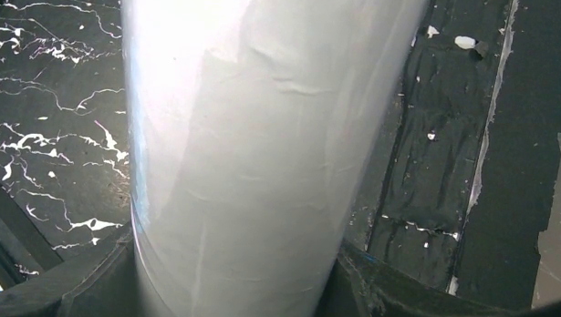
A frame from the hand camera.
(1) What's the distance from my viewpoint to the spot at (488, 228)?
Solution: Approx. 32.3 centimetres.
(2) Seen from the camera, which is farther off, the spot at (57, 227) or the spot at (280, 264)?
Solution: The spot at (57, 227).
(3) Compute the depth of the spot at (445, 76) in camera coordinates.
Solution: Approx. 36.0 centimetres.
(4) If you stretched a string from the spot at (351, 315) straight to the spot at (230, 209), how long would it be?
Solution: Approx. 3.5 centimetres.
(5) Depth estimate for the spot at (300, 55), please.
Solution: Approx. 6.6 centimetres.
(6) Along the viewing direction, how far away is the spot at (351, 315)?
Solution: Approx. 8.5 centimetres.
